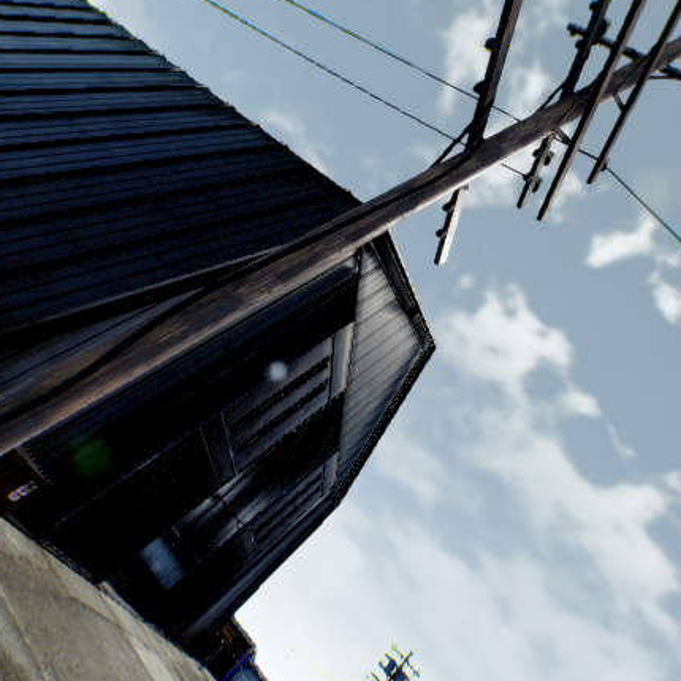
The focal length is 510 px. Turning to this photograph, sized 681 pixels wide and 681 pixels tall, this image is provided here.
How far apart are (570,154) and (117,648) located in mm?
14767

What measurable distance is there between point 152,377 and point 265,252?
398 cm

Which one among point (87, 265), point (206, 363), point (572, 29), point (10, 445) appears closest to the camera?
point (10, 445)

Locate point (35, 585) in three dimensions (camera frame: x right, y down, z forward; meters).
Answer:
(-5.63, 4.52, 10.19)

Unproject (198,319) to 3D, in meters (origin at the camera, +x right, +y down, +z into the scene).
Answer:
(-0.67, -0.11, 2.50)

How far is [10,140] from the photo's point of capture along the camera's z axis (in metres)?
12.6

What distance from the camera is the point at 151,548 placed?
29000mm

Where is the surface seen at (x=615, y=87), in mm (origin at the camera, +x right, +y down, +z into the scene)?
(2561, -2364, 4421)

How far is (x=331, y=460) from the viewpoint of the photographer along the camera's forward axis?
85.3 ft

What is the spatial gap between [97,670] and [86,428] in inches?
185

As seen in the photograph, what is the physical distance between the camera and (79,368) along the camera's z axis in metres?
2.26

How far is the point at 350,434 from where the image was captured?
26.2 m

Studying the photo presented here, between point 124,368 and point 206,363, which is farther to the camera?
point 206,363

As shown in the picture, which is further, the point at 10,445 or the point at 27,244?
the point at 27,244

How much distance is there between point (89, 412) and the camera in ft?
38.2

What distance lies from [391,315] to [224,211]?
9.30 meters

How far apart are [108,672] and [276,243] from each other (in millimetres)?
9509

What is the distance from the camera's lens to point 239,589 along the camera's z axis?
29.7 m

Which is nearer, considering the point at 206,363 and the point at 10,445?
the point at 10,445

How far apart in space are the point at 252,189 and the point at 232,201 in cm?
95

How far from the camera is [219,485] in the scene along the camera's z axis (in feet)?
59.8

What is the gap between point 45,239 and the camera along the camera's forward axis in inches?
408

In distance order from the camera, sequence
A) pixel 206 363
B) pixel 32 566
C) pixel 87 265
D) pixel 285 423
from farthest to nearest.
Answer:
1. pixel 285 423
2. pixel 206 363
3. pixel 32 566
4. pixel 87 265
